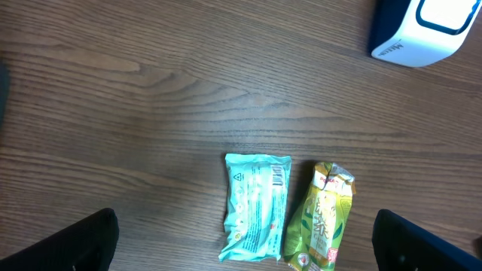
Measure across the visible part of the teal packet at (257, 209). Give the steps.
Actual size ≈ 6.9 cm
Opposite edges: (227, 207), (285, 211)
Size in pixels = √((285 - 227)² + (211 - 207)²) = 58 px
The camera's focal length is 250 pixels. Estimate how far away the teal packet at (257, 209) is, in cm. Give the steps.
Distance from the camera = focal length · actual size / size in pixels = 250 · 6.9 / 58 = 29.7 cm
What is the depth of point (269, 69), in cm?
31.1
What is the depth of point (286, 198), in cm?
32.2
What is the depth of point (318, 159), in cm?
32.8
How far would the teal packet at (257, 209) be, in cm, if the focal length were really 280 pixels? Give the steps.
Distance from the camera = focal length · actual size / size in pixels = 280 · 6.9 / 58 = 33.3 cm
